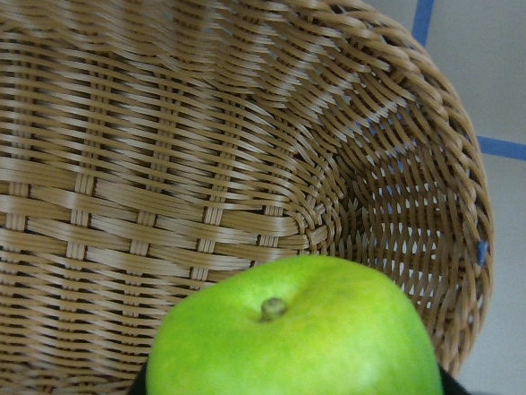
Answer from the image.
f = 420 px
Along the hand's own axes, what displacement gets it to the apple? Report lengths in cm. Format: JSON Use signs: + is right and up and forward.

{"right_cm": 0.4, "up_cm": 2.4, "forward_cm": -3.8}

